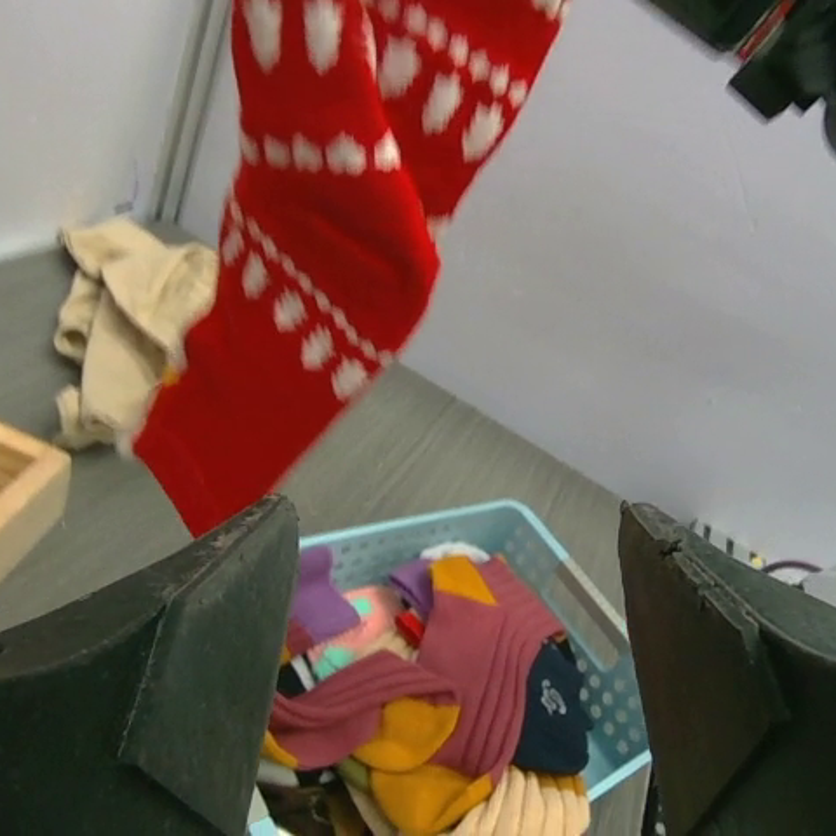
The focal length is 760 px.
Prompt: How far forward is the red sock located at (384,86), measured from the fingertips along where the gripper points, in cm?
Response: 10.1 cm.

